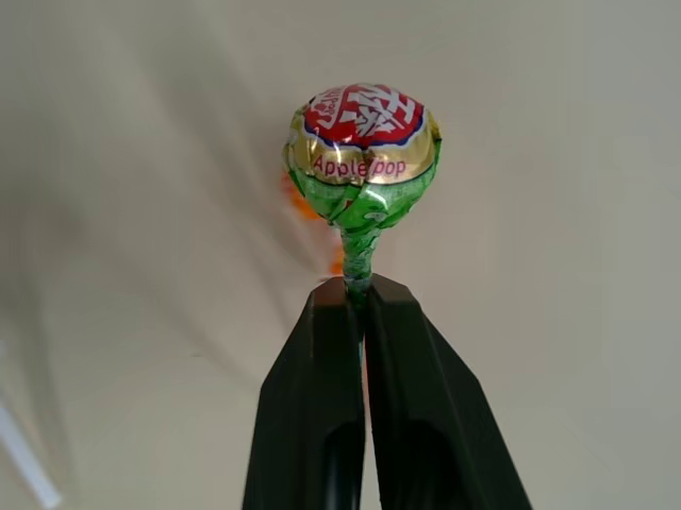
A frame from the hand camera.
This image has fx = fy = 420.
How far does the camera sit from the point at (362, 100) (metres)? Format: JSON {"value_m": 0.077}
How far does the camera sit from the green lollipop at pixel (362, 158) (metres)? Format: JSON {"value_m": 0.073}
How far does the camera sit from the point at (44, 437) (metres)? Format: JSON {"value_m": 0.130}
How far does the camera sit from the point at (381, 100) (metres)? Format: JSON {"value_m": 0.078}
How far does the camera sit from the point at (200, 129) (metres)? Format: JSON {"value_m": 0.133}
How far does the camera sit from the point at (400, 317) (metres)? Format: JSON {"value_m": 0.077}
